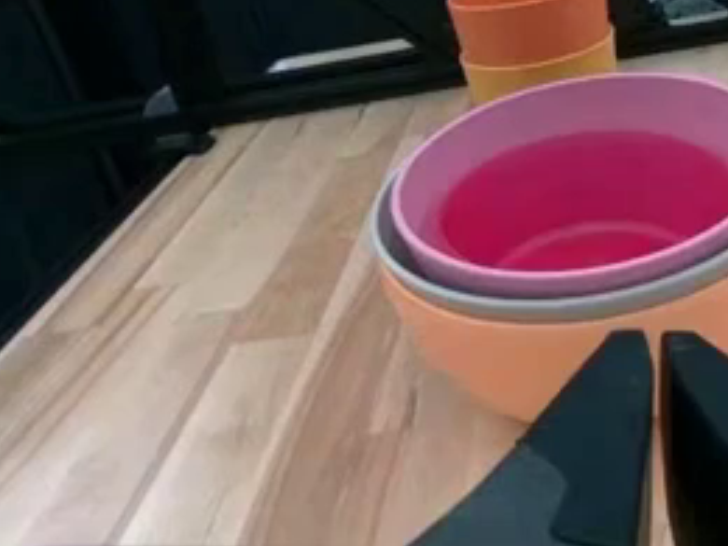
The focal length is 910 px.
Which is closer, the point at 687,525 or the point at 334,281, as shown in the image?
the point at 687,525

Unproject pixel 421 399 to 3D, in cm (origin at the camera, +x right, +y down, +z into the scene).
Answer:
(2.6, 5.3, 39.0)

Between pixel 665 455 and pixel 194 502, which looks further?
pixel 194 502

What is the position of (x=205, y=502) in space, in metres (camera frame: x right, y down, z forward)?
(-0.057, 0.087, 0.375)

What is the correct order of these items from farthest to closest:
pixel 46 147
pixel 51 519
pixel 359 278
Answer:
1. pixel 46 147
2. pixel 359 278
3. pixel 51 519

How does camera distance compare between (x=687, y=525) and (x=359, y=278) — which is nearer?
(x=687, y=525)

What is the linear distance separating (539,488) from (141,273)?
537mm

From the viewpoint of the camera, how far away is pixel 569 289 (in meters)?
0.281

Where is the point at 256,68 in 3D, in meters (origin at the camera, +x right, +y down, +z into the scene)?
(-0.109, -0.217, 0.993)

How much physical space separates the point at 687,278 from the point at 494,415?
119 millimetres

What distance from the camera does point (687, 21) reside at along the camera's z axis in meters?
0.686

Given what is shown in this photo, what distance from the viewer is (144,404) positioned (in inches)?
17.74

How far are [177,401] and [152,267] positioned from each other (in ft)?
0.529

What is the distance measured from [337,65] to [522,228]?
46.3 cm

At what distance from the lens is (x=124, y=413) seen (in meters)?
0.448

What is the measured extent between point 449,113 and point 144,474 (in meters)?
0.391

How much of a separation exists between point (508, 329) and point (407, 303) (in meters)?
0.047

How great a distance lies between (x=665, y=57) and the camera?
0.682 m

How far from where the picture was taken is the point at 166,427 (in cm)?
42.9

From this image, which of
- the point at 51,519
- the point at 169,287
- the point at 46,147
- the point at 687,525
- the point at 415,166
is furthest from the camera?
the point at 46,147

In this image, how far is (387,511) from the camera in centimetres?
33.8

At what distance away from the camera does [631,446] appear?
7.1 cm

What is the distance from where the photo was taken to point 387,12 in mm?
738
